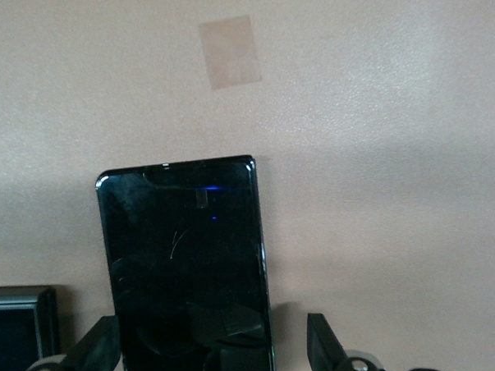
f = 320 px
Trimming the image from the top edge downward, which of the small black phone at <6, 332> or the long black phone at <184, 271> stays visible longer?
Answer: the small black phone
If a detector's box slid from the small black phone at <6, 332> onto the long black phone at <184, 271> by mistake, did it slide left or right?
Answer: right
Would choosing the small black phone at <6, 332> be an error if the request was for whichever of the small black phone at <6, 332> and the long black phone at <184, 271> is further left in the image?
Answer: no
